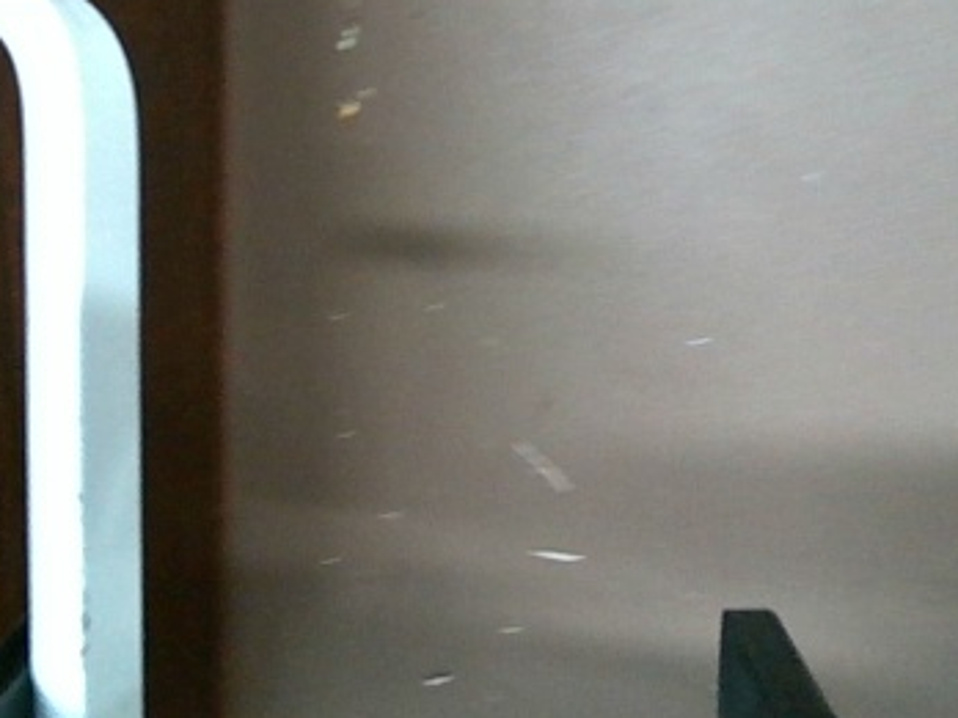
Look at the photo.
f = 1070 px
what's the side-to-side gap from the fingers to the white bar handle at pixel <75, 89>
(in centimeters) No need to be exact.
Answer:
3 centimeters left to line up with the white bar handle at pixel <75, 89>.
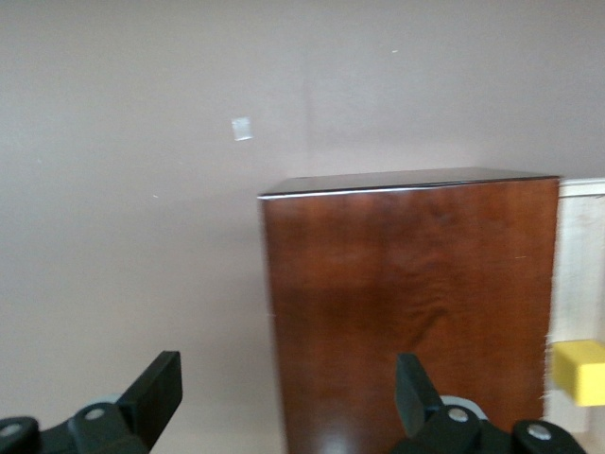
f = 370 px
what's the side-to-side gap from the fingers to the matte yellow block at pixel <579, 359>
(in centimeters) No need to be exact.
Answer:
30 centimeters right to line up with the matte yellow block at pixel <579, 359>.
